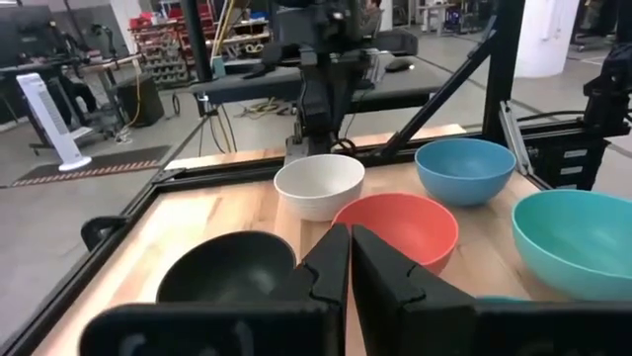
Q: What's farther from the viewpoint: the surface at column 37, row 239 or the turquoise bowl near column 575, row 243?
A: The surface at column 37, row 239, I'd say.
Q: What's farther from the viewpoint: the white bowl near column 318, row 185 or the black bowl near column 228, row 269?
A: The white bowl, I'd say.
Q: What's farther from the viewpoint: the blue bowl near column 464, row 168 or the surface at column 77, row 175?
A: The surface at column 77, row 175, I'd say.
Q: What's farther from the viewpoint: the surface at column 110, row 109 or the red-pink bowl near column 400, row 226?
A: The surface at column 110, row 109, I'd say.
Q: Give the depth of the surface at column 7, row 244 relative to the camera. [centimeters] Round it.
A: 214 cm, roughly.
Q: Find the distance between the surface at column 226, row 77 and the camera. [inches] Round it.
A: Estimated at 40 in.
